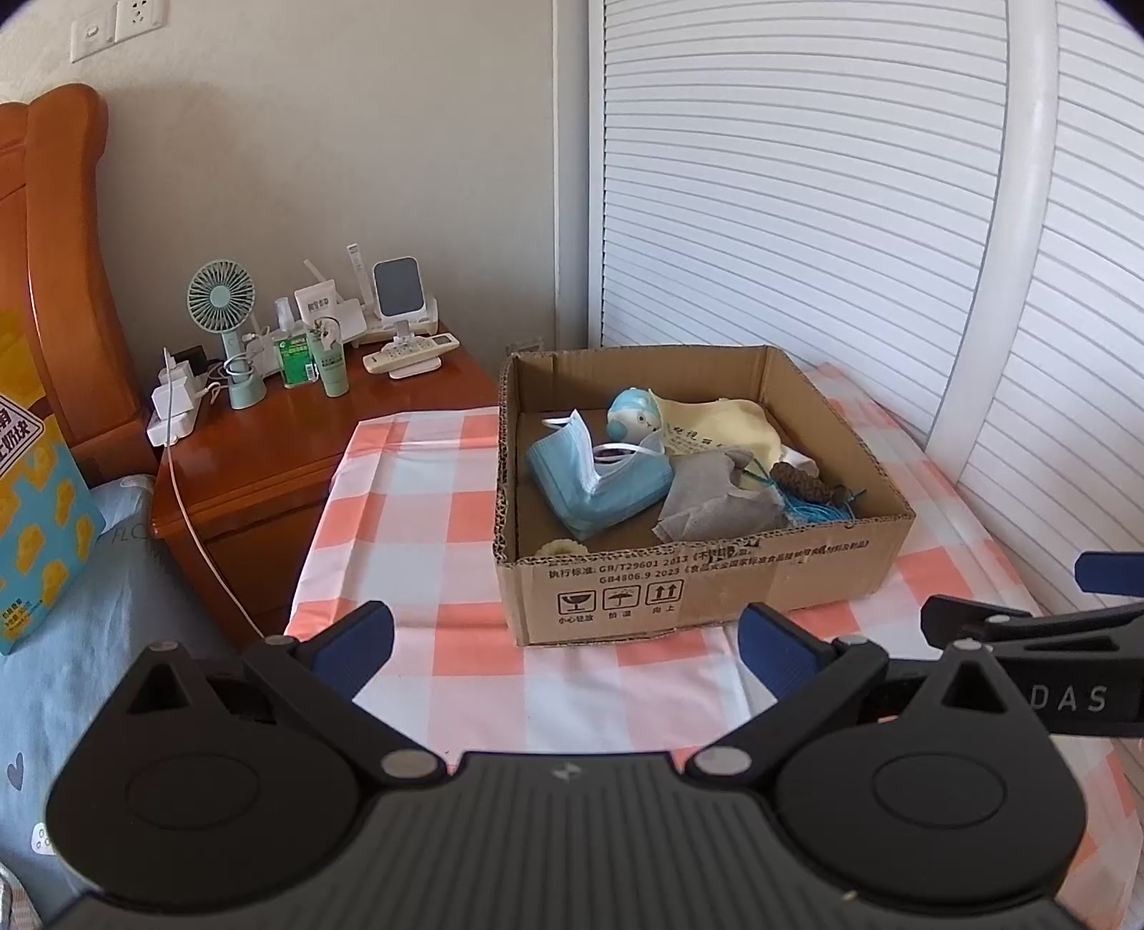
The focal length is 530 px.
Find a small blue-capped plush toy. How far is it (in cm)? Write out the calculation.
Position in the image: (633, 415)
Endpoints: (607, 414), (660, 417)
Size in the image = sqrt((660 - 607)^2 + (417 - 414)^2) = 53 px
Physical size ≈ 4.2 cm
Depth = focal length * physical size / size in the image = 530 * 4.2 / 53 = 42.0 cm
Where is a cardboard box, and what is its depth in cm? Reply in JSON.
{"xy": [637, 586], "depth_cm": 27.4}
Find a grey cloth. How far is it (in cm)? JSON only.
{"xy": [705, 505], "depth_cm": 30.9}
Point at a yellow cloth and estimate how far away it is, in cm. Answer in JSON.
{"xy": [693, 428], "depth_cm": 43.7}
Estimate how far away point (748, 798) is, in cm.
5.0
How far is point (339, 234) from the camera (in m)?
0.77
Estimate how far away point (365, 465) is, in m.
0.45
